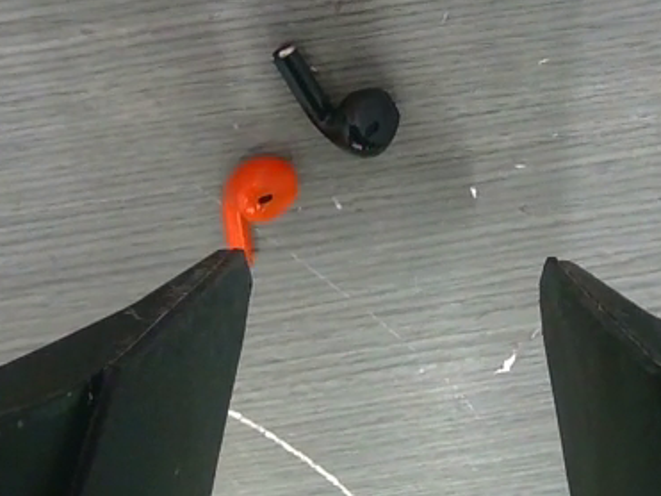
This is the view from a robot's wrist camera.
pixel <179, 49> z-depth	0.159 m
pixel <635, 154> z-depth	0.169 m
pixel <125, 327> z-depth	0.104 m
